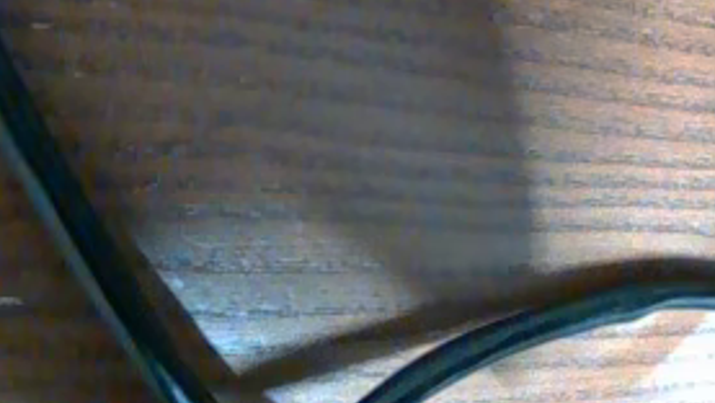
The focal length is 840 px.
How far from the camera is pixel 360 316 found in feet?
0.33

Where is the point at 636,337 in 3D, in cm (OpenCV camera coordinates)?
(4.1, 2.0, 12.2)

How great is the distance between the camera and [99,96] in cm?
8.0

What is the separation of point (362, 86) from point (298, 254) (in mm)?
20

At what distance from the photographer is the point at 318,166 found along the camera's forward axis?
0.09m

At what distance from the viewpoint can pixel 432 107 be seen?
0.09m

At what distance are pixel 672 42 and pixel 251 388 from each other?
0.222 feet

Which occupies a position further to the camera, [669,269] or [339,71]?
[669,269]

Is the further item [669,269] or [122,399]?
[669,269]

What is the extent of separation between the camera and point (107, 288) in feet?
0.28

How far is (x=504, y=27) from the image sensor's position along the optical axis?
0.311 ft

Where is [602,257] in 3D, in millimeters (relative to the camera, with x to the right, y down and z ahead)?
(33, 8, 113)

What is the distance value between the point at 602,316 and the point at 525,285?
1.4cm

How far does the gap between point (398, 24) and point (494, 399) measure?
5.4 centimetres

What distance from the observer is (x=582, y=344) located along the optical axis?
0.385 ft

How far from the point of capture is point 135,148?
0.08m

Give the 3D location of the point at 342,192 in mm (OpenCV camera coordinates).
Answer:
(-2, -1, 93)

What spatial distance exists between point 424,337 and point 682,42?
0.05 metres

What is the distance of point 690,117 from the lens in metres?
0.11
